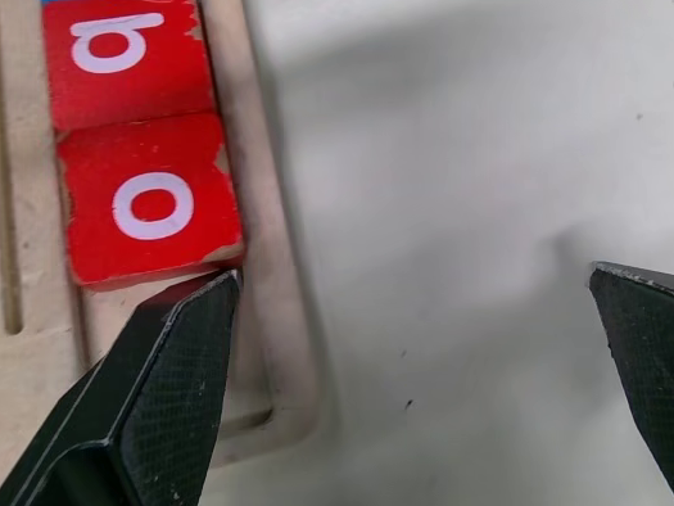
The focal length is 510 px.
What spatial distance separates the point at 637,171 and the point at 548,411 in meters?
0.073

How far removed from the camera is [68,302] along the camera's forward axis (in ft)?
0.335

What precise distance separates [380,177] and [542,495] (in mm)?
84

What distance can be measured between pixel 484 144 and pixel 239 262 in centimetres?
7.4

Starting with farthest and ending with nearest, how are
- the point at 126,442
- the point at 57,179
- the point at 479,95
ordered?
the point at 479,95 → the point at 57,179 → the point at 126,442

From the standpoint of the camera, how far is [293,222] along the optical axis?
121 mm

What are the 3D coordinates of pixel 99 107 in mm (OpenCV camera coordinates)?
(-48, -30, 104)

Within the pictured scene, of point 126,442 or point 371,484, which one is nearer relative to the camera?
point 126,442

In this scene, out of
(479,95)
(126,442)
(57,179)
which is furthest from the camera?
(479,95)

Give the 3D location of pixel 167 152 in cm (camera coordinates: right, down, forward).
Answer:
(-3.4, -2.0, 10.3)

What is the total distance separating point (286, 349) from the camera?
0.356 feet

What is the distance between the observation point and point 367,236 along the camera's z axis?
124mm

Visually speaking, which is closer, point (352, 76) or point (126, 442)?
point (126, 442)

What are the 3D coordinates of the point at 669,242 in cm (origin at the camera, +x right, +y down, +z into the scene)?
(9.1, -0.3, 13.4)

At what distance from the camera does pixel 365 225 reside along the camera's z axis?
125 mm

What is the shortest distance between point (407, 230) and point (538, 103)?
0.184ft

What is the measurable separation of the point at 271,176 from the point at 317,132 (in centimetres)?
2.2

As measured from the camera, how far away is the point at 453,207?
13.0 centimetres

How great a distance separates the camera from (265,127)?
0.381ft

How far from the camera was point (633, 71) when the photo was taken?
0.483 ft

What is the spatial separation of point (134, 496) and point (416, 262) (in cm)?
8.2

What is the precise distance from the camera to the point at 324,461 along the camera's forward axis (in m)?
0.110
